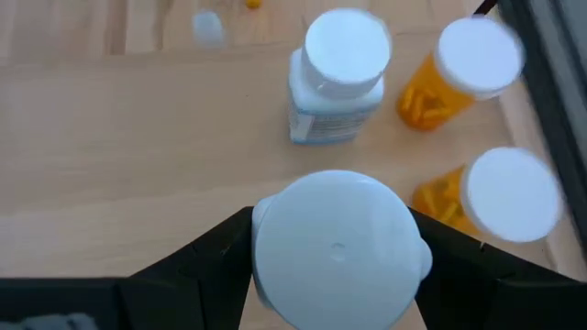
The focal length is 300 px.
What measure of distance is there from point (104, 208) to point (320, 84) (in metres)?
0.15

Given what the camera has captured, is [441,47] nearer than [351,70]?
No

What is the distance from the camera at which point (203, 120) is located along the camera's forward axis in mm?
204

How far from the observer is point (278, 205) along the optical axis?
71 millimetres

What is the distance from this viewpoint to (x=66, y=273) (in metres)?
0.17

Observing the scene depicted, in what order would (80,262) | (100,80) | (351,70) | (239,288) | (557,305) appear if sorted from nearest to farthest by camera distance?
(557,305) < (239,288) < (351,70) < (80,262) < (100,80)

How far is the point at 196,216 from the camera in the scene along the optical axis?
7.40 inches

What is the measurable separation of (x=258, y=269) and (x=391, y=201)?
0.04 m

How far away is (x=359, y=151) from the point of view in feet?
0.67

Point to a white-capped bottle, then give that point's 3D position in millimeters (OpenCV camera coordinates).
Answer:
[335, 247], at (9, 18, 67)

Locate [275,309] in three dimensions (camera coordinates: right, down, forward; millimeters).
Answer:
(-4, 31, 65)

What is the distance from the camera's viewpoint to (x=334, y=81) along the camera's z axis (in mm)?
127

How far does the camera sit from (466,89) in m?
0.15

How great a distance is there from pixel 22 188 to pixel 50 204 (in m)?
0.02

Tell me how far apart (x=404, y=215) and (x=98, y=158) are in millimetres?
199

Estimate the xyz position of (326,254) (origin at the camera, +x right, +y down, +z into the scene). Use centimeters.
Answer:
(0.7, 2.0, 6.6)

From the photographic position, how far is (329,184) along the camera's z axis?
7.2 cm

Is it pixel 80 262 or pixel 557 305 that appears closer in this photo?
pixel 557 305
